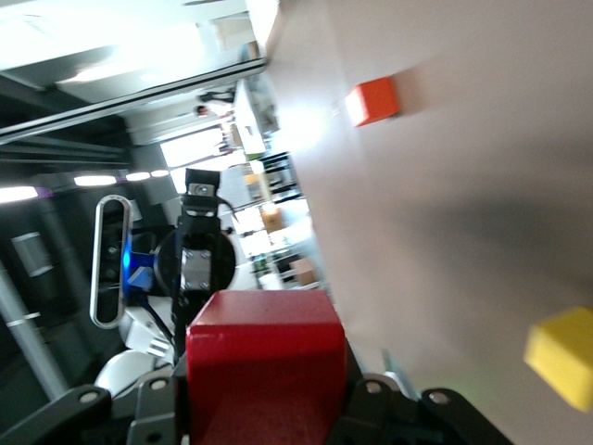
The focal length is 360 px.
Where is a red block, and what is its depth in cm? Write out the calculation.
Pixel: (266, 349)
Endpoints: (188, 367), (345, 367)
Size in pixels = 345 - 188 = 157 px
True size ≈ 5.1 cm
Distance from the camera = focal length · true size / size in pixels = 360 · 5.1 / 157 = 11.7 cm
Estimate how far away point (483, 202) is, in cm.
37.5
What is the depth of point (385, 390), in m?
0.113
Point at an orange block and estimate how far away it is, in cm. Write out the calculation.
Pixel: (372, 101)
Endpoints: (348, 108), (395, 94)
Size in pixels = √((395 - 348)² + (108 - 94)²) = 49 px
True size ≈ 7.0 cm
Distance from the camera = focal length · true size / size in pixels = 360 · 7.0 / 49 = 51.4 cm
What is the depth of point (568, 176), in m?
0.268
